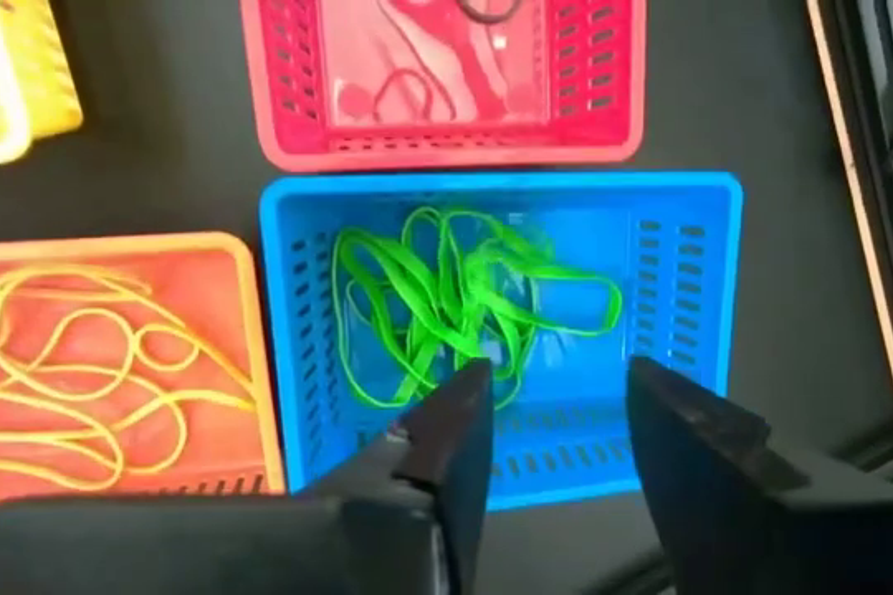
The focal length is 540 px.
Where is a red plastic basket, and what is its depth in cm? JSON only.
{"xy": [397, 85], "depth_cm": 20.1}
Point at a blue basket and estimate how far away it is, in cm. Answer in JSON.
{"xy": [640, 228], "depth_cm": 22.8}
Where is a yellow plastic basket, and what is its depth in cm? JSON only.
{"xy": [27, 104], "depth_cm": 13.8}
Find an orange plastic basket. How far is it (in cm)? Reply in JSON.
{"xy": [195, 265], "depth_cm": 19.8}
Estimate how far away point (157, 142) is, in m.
0.192
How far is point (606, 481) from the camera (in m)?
0.193
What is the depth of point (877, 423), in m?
0.288
